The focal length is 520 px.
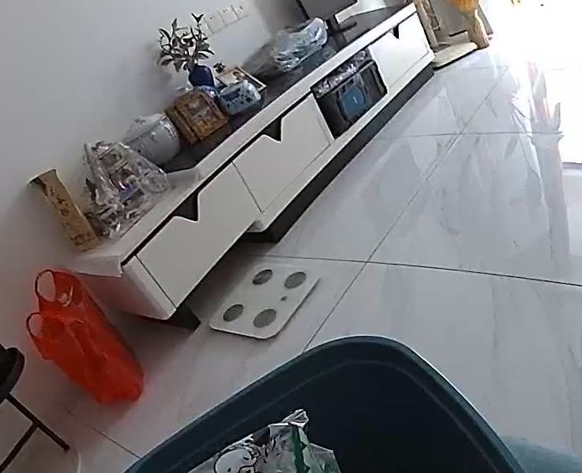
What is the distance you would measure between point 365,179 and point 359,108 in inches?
14.81

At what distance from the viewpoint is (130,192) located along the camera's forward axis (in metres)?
1.590

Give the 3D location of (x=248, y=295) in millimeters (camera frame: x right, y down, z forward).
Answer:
(-133, 187, 1621)

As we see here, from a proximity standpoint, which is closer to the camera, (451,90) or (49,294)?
(49,294)

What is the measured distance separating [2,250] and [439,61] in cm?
231.6

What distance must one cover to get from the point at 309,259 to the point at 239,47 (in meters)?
1.075

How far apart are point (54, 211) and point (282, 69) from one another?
108.9 cm

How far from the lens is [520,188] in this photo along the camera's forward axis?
5.008 feet

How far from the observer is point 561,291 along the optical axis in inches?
43.70

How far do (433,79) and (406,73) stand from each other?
0.866 ft

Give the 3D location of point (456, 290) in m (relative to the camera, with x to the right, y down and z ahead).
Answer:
(0.420, 0.126, 1.264)

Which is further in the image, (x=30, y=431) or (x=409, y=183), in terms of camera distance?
(x=409, y=183)

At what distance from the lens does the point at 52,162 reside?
155.4cm

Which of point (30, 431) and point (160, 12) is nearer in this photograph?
point (30, 431)

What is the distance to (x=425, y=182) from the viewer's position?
1768 mm

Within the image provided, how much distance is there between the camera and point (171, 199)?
1.572 metres

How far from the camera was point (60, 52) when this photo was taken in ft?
5.121

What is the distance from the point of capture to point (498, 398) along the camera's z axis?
946 mm

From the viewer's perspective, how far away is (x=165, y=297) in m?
1.515

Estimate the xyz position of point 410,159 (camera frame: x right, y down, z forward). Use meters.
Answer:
(0.457, -0.312, 1.959)

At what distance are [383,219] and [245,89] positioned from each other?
0.710 m

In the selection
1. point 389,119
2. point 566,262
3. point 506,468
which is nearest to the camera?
point 506,468

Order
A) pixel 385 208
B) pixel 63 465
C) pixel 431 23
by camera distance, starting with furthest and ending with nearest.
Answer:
pixel 431 23 → pixel 385 208 → pixel 63 465
